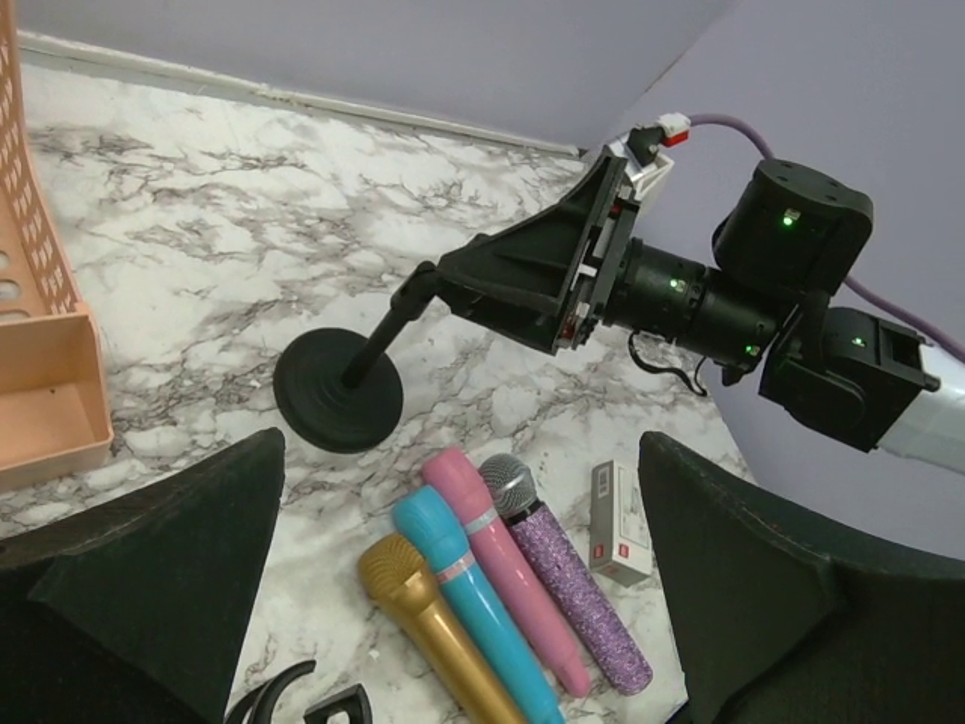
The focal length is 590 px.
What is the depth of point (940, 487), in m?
0.70
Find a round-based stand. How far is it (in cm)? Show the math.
Location: (340, 418)
Edges: (285, 349), (390, 433)
Apparent size = sqrt((390 - 285)^2 + (433 - 349)^2) = 134 px
Physical size: about 11.0 cm
Depth = focal length * physical size / apparent size = 590 * 11.0 / 134 = 48.4 cm
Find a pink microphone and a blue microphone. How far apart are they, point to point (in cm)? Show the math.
Pink microphone: pixel (450, 474), depth: about 48.6 cm
Blue microphone: pixel (424, 519), depth: about 45.3 cm
Offset across the image: about 3.4 cm
Depth offset = 48.6 - 45.3 = 3.3 cm
Straight-line distance = sqrt(offset across the image^2 + depth offset^2) = sqrt(3.4^2 + 3.3^2) = 4.7 cm
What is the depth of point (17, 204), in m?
0.40
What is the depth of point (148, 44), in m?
0.54
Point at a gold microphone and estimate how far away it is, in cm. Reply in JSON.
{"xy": [397, 576], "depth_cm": 41.5}
